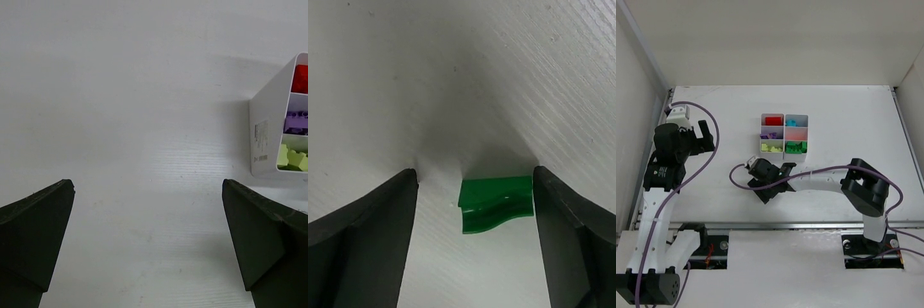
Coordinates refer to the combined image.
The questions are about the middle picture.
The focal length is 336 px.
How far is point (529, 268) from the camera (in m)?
0.17
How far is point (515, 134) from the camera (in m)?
0.14
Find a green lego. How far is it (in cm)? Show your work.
Location: (496, 204)
Edge pixels: (494, 177), (497, 225)
Size in the image = sqrt((497 - 494)^2 + (225 - 177)^2) = 48 px
Real size ≈ 2.1 cm
Depth = focal length * real size / size in the image = 336 * 2.1 / 48 = 14.7 cm
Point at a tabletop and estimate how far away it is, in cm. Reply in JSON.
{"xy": [570, 28], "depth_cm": 12.5}
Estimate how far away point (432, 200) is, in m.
0.16
